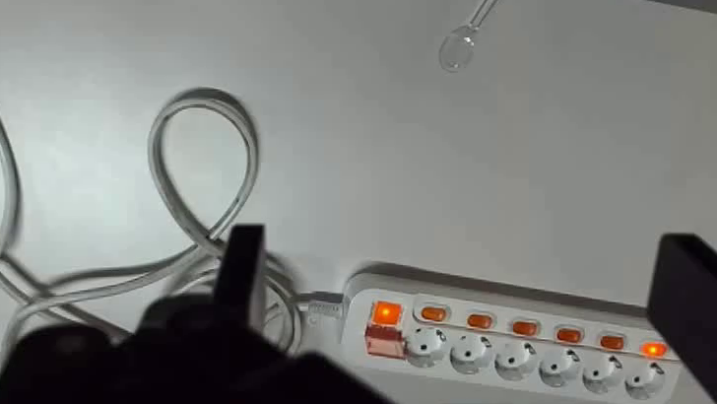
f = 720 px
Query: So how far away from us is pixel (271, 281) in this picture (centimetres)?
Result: 63.4
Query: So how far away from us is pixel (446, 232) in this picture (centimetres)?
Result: 65.2
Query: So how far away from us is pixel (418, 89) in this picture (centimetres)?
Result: 60.9
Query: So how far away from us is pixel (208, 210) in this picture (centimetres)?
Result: 61.7
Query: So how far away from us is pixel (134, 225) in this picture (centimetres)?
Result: 61.1
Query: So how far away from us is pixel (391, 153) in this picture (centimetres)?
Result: 62.3
